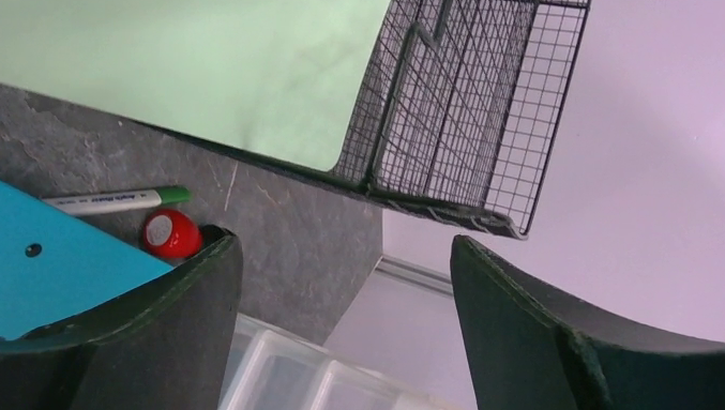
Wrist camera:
Operator: Pick the farther one: the point at 541,340 or the point at 275,315. Answer in a sentence.
Robot: Comparing the point at 541,340 with the point at 275,315, the object at greater depth is the point at 275,315.
Operator: Pick the farther one: the point at 9,147 or the point at 125,193. Answer in a sentence.
Robot: Comparing the point at 9,147 with the point at 125,193, the object at greater depth is the point at 125,193.
Operator: Pick the farther one: the point at 164,33 or the point at 542,318. Answer in a sentence.
Robot: Comparing the point at 164,33 with the point at 542,318, the object at greater depth is the point at 164,33.
Operator: Quick check: how far is the point at 542,318 from the point at 164,33? Round it. Answer in a sentence.
Robot: The direct distance between the point at 542,318 and the point at 164,33 works out to 14 cm.
Operator: From the camera, how far is the point at 501,181? Round it. Answer in a sentence.
Robot: Along the camera's viewing axis, the point at 501,181 is 69 cm out.
